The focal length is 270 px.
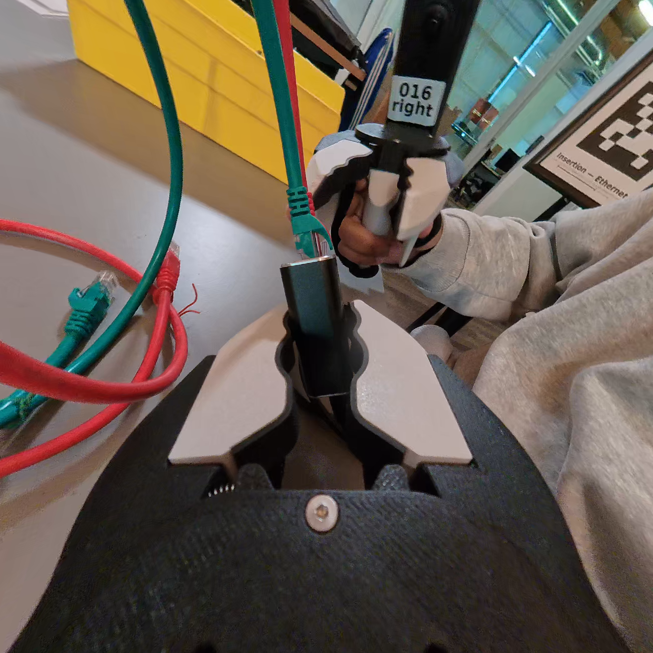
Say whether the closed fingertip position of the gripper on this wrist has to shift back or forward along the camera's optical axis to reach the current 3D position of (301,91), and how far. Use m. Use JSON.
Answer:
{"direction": "forward", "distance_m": 0.144}

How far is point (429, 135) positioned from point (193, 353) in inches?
9.40

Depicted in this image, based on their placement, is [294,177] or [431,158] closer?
[294,177]

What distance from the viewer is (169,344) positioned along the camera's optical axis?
0.533 ft

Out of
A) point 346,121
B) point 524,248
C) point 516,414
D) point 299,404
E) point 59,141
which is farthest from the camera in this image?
point 346,121

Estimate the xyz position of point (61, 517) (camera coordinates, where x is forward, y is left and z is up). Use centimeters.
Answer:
(10.3, 10.0, -7.2)

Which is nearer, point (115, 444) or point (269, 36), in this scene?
point (269, 36)

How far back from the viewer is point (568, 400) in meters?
0.263

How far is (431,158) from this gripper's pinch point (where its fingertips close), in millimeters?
140

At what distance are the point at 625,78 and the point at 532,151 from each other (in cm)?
231.8

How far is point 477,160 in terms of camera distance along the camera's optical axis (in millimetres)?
3541

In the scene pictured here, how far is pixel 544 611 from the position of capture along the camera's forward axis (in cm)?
3.9

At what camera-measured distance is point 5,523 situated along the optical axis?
9.6 cm

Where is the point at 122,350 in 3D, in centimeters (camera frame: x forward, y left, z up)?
(14.8, 11.0, -1.3)

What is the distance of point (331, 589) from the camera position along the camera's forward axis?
0.136ft

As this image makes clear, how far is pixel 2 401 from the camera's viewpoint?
0.106 m

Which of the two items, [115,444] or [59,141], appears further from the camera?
[59,141]

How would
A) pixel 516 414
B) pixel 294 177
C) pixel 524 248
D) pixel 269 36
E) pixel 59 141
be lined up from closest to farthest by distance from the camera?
1. pixel 269 36
2. pixel 294 177
3. pixel 59 141
4. pixel 516 414
5. pixel 524 248

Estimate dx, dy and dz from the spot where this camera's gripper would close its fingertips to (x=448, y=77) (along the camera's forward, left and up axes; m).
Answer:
(0.047, -0.087, 0.165)

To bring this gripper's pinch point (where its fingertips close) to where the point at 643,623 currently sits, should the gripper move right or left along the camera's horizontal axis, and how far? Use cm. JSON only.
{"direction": "right", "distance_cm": 19.0}

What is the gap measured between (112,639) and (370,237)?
25.1 cm

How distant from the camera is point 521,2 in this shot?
4.005 meters

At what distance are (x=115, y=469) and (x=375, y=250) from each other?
0.771 feet

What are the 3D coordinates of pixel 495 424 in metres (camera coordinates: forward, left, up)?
(0.070, -0.043, -0.025)

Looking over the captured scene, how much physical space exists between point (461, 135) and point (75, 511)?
19.548ft

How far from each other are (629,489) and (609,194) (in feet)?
2.354

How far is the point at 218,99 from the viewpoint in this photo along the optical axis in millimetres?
302
